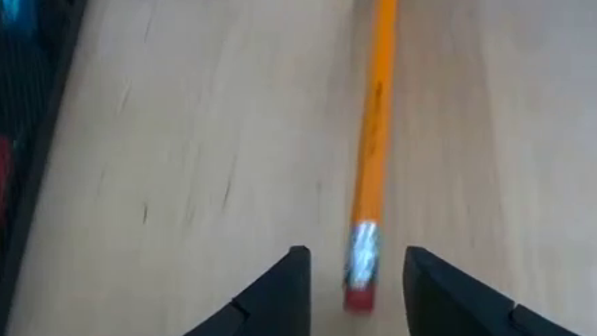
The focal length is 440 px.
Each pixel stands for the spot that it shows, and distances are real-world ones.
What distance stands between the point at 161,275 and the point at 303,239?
43mm

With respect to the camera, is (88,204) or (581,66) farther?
(581,66)

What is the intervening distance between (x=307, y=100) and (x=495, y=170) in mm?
68

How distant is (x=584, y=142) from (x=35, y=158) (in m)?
0.18

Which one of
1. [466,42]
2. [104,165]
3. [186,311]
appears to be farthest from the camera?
[466,42]

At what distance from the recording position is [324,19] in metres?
0.17

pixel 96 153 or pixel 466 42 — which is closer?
pixel 96 153

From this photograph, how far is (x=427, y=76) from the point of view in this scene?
0.16m

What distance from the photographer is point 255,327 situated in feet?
0.21

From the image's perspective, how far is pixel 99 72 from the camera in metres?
0.16

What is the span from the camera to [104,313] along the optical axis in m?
0.12

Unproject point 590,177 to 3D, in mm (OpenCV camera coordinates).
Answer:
(97, 3, 141)

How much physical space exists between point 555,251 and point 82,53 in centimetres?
17.8

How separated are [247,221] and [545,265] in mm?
91

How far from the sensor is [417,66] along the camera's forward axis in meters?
0.16

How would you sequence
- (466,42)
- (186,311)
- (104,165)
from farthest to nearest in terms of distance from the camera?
(466,42)
(104,165)
(186,311)

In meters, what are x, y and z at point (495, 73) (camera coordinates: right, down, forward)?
(0.073, -0.035, 0.162)

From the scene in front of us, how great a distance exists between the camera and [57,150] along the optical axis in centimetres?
14.7

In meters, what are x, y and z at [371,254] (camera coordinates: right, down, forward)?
(0.021, 0.024, 0.122)

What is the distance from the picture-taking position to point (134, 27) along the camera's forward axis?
17.4 centimetres

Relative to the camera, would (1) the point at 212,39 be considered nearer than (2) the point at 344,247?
No

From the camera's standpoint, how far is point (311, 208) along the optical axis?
0.14 meters

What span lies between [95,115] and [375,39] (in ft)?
0.34
